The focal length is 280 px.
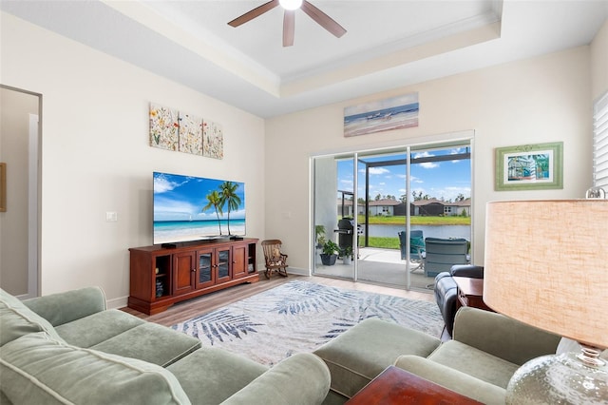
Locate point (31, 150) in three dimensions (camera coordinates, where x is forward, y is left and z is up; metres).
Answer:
(3.38, 3.24, 0.62)

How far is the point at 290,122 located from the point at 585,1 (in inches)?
157

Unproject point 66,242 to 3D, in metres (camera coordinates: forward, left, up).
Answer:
(3.03, 2.53, -0.43)

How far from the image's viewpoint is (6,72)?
2646 mm

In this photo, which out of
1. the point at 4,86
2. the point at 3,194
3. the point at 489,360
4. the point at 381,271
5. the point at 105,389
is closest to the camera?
the point at 105,389

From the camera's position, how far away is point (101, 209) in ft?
10.9

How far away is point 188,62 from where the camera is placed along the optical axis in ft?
11.5

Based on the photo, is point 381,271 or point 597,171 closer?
point 597,171

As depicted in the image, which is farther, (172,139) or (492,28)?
(172,139)

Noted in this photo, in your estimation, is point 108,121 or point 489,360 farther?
point 108,121

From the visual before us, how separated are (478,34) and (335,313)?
3506 millimetres

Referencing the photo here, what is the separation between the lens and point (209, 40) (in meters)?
3.48

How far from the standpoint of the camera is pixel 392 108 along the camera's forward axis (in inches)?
171

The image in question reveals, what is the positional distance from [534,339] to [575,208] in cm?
120

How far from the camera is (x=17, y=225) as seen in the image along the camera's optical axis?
3.34 m

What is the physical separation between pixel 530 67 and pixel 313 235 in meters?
3.83

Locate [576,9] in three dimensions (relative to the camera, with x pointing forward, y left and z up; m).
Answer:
(2.57, -2.46, 1.74)

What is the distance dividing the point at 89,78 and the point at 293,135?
3.08 m

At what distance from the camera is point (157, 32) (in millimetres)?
2943

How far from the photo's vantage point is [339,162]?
4.99 metres

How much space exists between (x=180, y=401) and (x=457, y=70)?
176 inches

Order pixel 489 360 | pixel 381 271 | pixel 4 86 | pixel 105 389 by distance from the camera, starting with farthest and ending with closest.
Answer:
pixel 381 271 → pixel 4 86 → pixel 489 360 → pixel 105 389

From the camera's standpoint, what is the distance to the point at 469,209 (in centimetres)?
385
